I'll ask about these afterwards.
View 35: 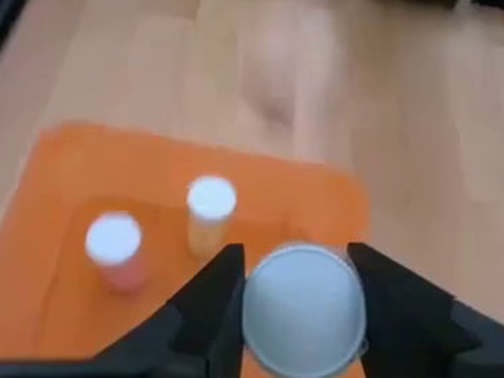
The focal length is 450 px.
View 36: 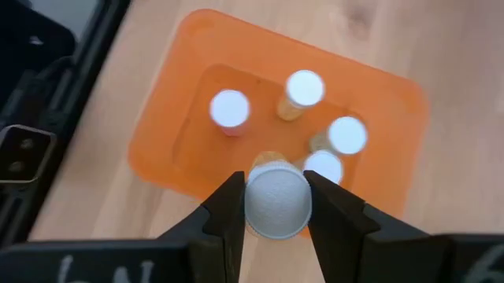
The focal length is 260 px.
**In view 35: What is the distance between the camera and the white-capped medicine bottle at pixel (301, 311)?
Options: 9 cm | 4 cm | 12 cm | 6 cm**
9 cm

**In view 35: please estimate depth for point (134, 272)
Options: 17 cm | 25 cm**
25 cm

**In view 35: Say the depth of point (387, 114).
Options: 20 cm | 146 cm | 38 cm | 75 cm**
38 cm

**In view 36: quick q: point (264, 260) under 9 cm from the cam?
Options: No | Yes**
No

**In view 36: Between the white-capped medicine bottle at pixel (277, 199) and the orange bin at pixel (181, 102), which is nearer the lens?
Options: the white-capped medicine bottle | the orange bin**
the white-capped medicine bottle

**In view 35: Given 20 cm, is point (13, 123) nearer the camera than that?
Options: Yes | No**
No

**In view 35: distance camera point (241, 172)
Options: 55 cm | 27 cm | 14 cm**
27 cm

